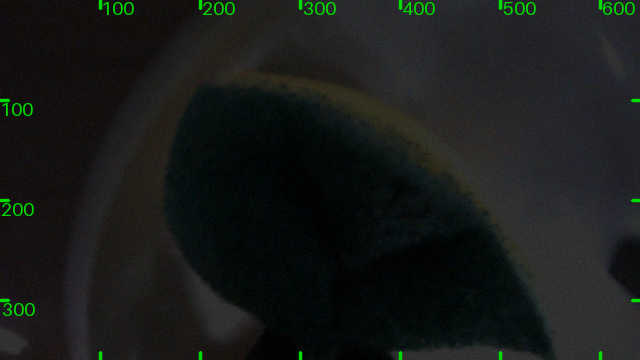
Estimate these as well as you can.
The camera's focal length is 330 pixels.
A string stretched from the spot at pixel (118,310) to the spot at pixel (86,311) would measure 0.8 cm.
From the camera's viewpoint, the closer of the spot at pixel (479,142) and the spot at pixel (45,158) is the spot at pixel (45,158).
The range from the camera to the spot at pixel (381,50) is 8.4 cm.
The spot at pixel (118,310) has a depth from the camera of 9.3 cm.
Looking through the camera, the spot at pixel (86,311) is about 8.8 cm away.
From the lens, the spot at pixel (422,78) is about 8.9 cm away.
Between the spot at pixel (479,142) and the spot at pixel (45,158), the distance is 11.5 cm.
